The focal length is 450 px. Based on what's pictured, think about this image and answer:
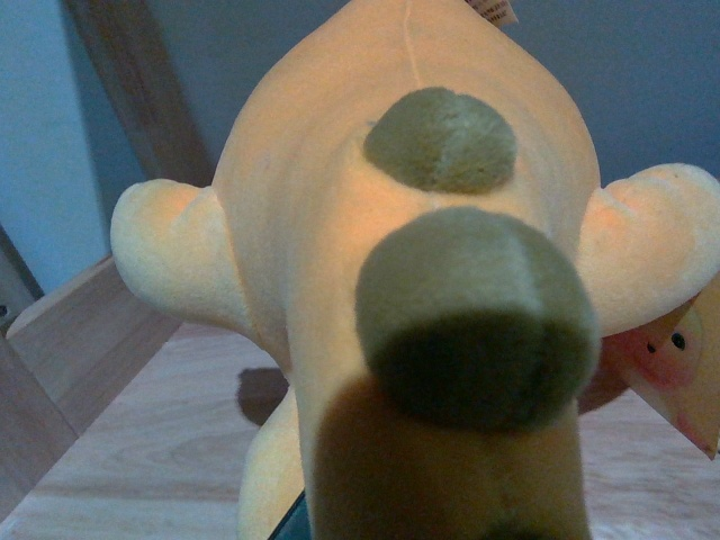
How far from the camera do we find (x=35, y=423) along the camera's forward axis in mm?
233

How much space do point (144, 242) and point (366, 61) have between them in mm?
73

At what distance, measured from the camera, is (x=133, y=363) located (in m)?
0.29

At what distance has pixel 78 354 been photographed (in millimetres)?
256

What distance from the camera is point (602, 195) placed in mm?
121

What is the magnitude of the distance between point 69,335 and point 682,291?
0.29 metres

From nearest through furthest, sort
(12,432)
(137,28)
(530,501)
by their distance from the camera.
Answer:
1. (530,501)
2. (12,432)
3. (137,28)

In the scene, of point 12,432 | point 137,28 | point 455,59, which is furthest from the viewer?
point 137,28

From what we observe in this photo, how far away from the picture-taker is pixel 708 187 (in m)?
0.12

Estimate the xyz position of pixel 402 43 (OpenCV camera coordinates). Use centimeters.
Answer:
(1.0, -5.4, 10.5)

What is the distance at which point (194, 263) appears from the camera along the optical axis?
0.12m

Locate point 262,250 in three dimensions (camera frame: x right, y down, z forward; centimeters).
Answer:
(-2.2, -0.5, 10.0)

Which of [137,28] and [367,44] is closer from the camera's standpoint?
[367,44]

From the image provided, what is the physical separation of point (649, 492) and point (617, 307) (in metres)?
0.10

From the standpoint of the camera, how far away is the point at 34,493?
229 mm

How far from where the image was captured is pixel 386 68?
9.9cm

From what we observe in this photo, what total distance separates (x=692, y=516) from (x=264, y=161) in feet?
0.60

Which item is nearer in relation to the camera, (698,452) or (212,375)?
(698,452)

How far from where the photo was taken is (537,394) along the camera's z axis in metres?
0.05

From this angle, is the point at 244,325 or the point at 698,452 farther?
the point at 698,452

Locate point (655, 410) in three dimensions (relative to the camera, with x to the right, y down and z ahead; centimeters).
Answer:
(12.8, 5.9, 19.2)

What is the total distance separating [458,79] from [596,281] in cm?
6.2

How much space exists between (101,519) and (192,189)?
0.18m
